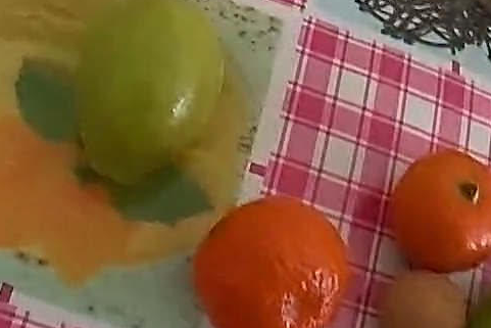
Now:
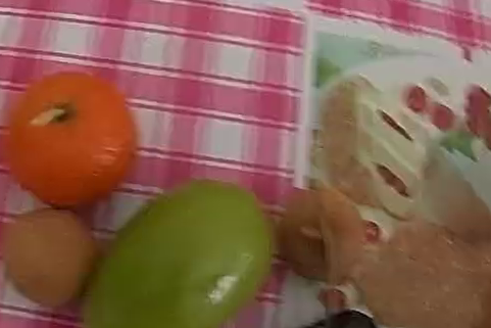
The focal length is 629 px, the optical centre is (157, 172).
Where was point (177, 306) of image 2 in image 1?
out of view
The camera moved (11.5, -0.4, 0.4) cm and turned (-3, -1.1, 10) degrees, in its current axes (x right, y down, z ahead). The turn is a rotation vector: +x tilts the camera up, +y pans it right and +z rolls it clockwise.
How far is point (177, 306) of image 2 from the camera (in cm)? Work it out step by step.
Same point in image 1: out of view, so can't triangulate
Depth by eye ≈ 14.5 cm
